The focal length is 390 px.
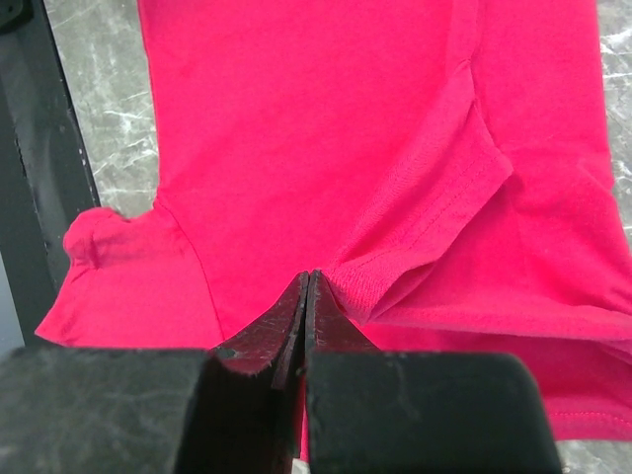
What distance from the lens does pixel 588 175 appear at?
0.231m

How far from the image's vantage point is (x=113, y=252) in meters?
0.321

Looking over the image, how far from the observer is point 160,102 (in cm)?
32.9

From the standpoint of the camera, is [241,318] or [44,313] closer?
[241,318]

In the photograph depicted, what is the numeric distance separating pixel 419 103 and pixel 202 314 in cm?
22.9

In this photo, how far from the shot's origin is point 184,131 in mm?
321

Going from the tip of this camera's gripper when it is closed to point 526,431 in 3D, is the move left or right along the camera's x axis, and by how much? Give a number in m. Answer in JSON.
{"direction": "right", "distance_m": 0.021}

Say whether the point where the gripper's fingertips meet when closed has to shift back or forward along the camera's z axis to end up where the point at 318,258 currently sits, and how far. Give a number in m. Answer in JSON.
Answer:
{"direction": "forward", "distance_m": 0.141}

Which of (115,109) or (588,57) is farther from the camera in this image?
(115,109)

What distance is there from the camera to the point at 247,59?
311 millimetres

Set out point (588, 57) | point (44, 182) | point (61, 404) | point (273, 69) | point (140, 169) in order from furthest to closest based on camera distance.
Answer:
point (44, 182)
point (140, 169)
point (273, 69)
point (588, 57)
point (61, 404)

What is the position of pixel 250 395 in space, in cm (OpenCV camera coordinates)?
(-0.9, 1.9, 4.7)

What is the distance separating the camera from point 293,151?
11.73 inches

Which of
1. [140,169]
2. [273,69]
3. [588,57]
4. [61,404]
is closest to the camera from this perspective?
[61,404]

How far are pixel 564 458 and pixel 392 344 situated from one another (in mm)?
127

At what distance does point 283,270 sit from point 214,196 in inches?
3.27

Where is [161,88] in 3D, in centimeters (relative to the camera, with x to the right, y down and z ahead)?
(-13.9, -12.5, 33.0)

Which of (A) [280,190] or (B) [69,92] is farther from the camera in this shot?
(B) [69,92]

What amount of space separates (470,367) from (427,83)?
0.904 ft

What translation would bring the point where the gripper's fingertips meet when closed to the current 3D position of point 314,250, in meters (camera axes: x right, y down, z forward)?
(-0.002, -0.007, 0.141)

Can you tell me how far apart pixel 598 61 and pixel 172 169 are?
0.314 m

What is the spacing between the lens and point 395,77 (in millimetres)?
280

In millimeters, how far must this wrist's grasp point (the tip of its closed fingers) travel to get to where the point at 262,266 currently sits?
157

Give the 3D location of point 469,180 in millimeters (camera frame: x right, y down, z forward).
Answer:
(95, -35, 251)

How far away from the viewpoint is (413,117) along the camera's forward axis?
0.276 m

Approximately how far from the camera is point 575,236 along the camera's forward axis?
0.775 ft

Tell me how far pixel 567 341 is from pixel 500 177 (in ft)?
0.365
